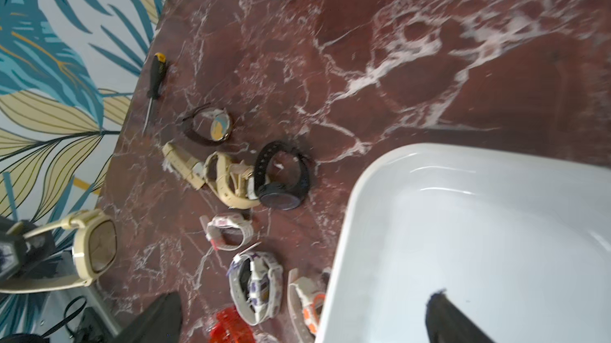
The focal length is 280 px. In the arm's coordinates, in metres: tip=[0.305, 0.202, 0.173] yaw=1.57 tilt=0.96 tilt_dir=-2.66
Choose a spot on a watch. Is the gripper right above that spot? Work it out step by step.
Watch: pixel (94, 248)
Spot straight below the gripper: (410, 279)
Gap right in the image: about -0.145 m
Gap up in the image: about 0.018 m
Image right, in the arm's axes = (cos(yaw), sin(yaw)) = (cos(1.57), sin(1.57)) = (0.001, 1.000)
Image up, in the arm's axes = (-sin(yaw), cos(yaw)) = (-1.000, 0.001)
Move = gap right * image right + gap up * image up = -0.145 * (0.001, 1.000) + 0.018 * (-1.000, 0.001) = (-0.018, -0.145) m
Target = tip + move = (0.305, 0.202) + (-0.018, -0.145) = (0.287, 0.057) m
Length of the move = sqrt((-0.018)^2 + (-0.145)^2) = 0.146 m
Lined up (within 0.02 m)? 0.146 >= 0.02, so no
